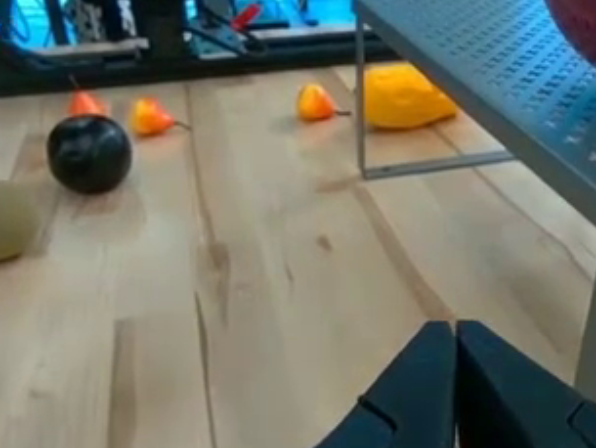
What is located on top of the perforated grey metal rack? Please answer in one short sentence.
A rounded red object is on top of the rack.
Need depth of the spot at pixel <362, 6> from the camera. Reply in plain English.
It's 41.7 centimeters away.
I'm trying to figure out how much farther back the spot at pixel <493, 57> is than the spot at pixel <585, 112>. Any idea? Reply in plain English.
Depth difference is 6.5 centimeters.
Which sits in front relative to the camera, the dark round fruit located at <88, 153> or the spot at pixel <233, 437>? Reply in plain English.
Pretty sure it's the spot at pixel <233, 437>.
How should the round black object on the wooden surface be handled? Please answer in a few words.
Grip its sides gently to prevent rolling.
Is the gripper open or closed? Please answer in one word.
Closed
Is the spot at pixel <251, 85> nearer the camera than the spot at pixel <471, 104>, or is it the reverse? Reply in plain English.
The spot at pixel <471, 104> is nearer the lens.
